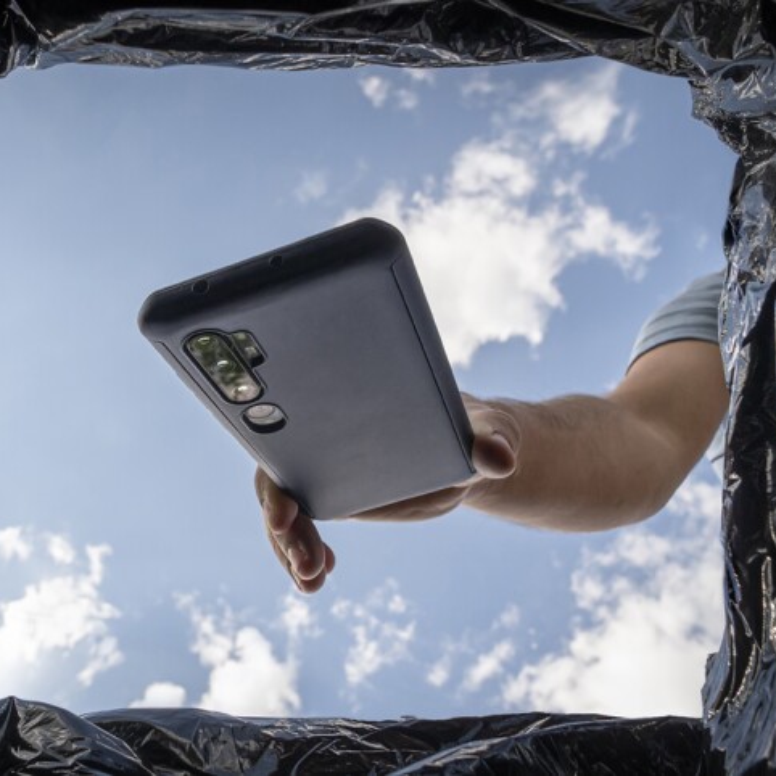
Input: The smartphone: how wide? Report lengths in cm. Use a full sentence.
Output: A grasp on the smartphone requires a jaw opening of about 8.6 centimetres.
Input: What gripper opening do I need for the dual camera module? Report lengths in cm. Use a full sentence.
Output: Side to side, the width of the dual camera module is about 2.0 centimetres.
